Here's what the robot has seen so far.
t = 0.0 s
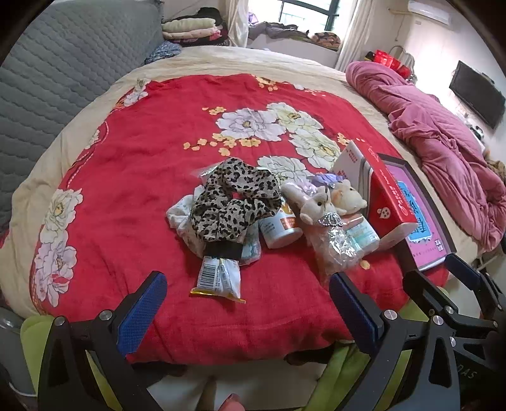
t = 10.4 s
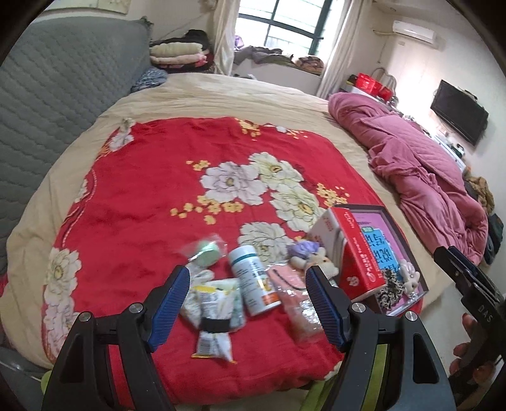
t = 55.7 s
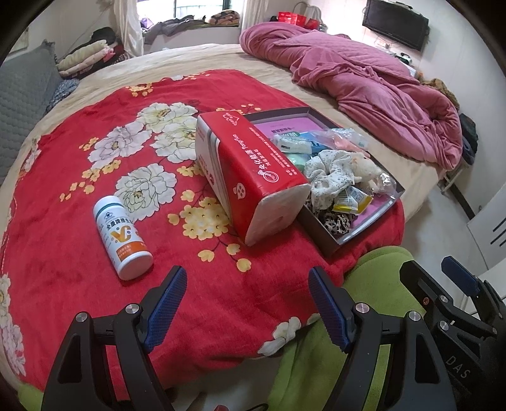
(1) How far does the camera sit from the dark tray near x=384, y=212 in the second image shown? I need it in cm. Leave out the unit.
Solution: 50.2
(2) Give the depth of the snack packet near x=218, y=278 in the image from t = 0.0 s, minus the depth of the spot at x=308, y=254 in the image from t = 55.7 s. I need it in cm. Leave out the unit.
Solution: -4.0
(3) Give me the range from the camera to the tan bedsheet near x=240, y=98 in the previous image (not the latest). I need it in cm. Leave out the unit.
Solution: 98.7
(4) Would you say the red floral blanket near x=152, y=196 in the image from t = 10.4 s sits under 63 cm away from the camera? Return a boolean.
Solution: True
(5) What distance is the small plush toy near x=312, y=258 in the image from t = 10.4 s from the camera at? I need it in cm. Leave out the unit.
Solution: 30.9
